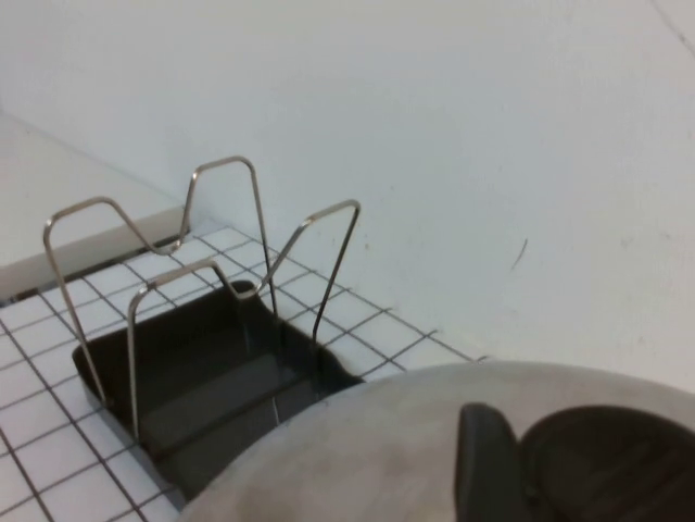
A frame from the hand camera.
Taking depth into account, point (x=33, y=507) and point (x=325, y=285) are 29.9cm apart.
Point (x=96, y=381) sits 45.4cm from the camera.
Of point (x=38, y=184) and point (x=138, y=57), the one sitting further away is point (x=38, y=184).
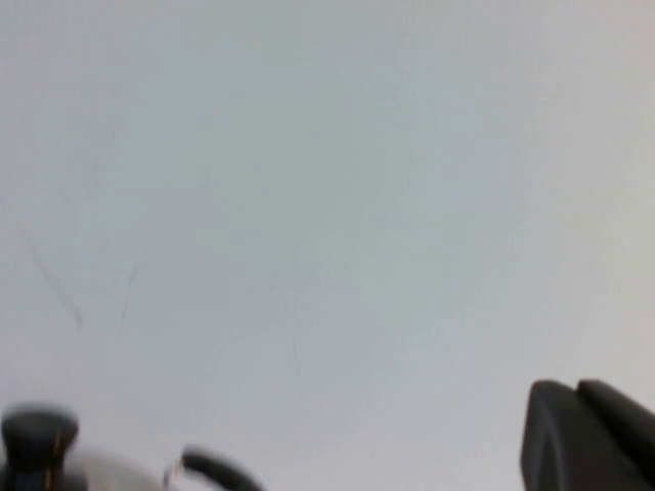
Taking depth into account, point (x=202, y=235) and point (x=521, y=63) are 24.4cm apart.
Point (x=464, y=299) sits 45.2cm from the camera.
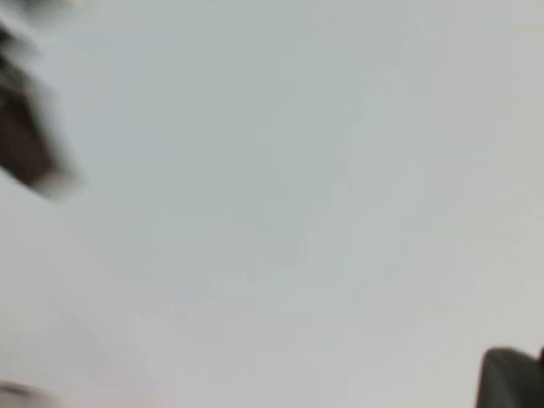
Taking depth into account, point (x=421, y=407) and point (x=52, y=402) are 34.7cm apart.
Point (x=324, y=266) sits 65.0cm from the camera.
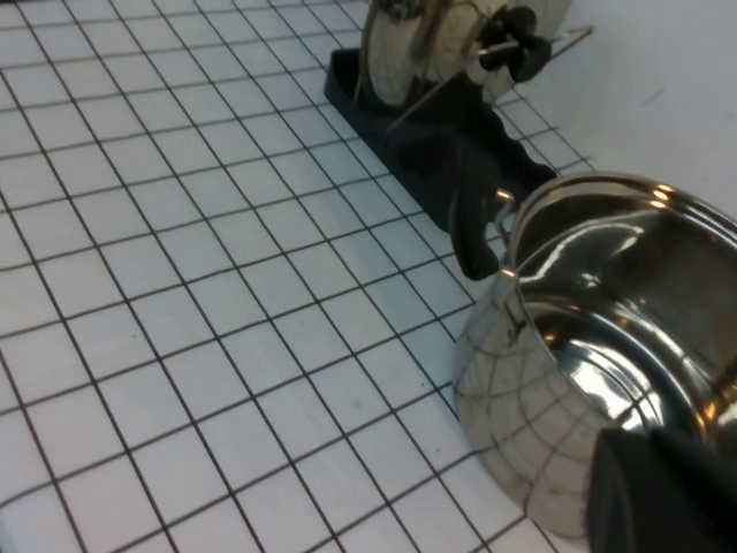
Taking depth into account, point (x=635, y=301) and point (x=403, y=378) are 17.7cm apart.
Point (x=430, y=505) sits 42.8cm from the camera.
